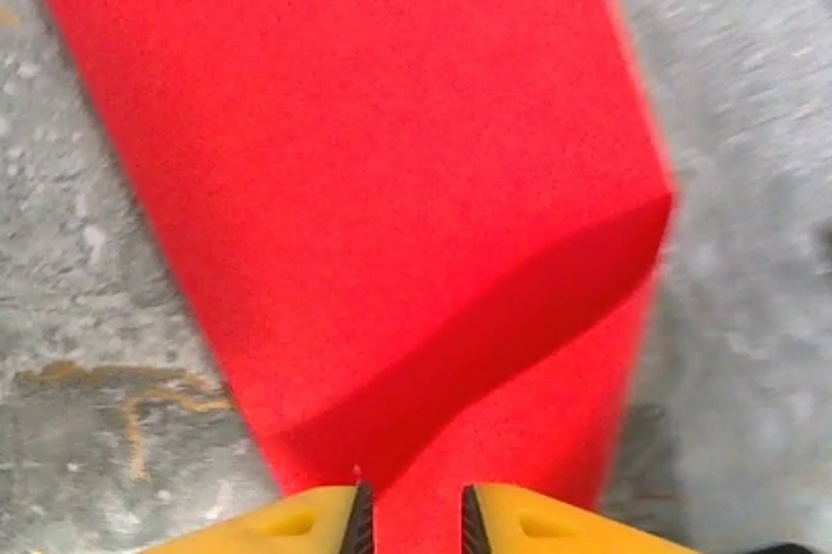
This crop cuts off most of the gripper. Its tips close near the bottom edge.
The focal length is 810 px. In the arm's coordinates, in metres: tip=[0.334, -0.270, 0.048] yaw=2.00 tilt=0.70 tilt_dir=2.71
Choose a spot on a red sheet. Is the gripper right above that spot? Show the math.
Red sheet: pixel (355, 101)
Going straight down, the gripper lands at: (291, 453)
Error right in the picture ~ 0.011 m
Error up in the picture ~ 0.055 m
Picture right, in the arm's axes = (cos(yaw), sin(yaw)) = (cos(2.00), sin(2.00)) = (-0.416, 0.909)
Picture up, in the arm's axes = (-sin(yaw), cos(yaw)) = (-0.909, -0.416)
Move = error right * picture right + error up * picture up = 0.011 * (-0.416, 0.909) + 0.055 * (-0.909, -0.416) = (-0.055, -0.013) m
New position = tip + move = (0.334, -0.270) + (-0.055, -0.013) = (0.279, -0.283) m
Length of the move = sqrt((-0.055)**2 + (-0.013)**2) = 0.057 m
Lined up (within 0.02 m)? 0.057 >= 0.02, so no
